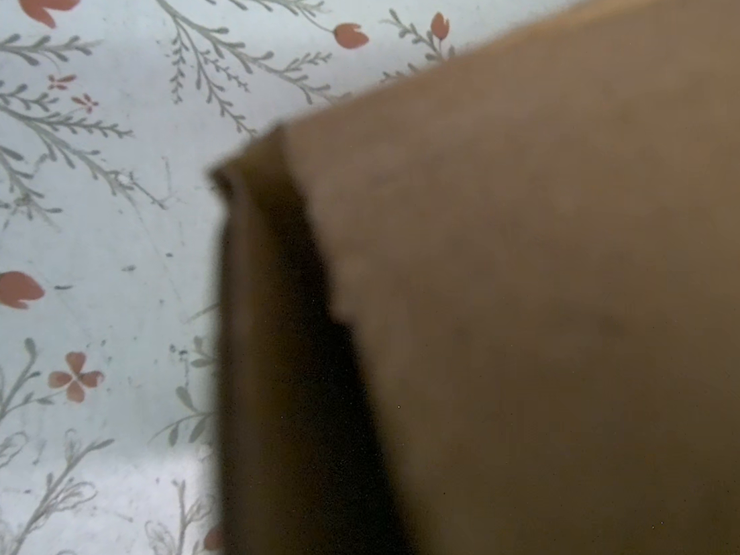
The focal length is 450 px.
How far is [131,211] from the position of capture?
134 millimetres

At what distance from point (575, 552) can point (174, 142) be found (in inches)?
5.17

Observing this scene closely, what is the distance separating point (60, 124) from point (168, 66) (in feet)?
0.103

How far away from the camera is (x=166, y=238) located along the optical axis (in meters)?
0.134

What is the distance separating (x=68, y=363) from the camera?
13.5cm

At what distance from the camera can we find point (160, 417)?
13.6cm

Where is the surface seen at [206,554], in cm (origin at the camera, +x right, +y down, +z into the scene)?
(-4.4, 7.1, 13.9)

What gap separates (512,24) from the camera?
0.135 m

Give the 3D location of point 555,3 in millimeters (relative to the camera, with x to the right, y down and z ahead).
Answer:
(61, -83, 135)

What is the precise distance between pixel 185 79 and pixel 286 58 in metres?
0.028

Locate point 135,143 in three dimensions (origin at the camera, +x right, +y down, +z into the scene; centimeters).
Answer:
(-6.3, -3.5, 13.3)

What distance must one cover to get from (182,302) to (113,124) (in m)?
0.049

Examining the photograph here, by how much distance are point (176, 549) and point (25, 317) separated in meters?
0.071

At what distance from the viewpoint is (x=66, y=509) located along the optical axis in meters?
0.137

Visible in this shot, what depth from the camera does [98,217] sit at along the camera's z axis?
0.133 m

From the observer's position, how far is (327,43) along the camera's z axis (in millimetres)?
133

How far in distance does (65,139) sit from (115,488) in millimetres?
89

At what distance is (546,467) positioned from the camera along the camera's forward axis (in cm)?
8.8
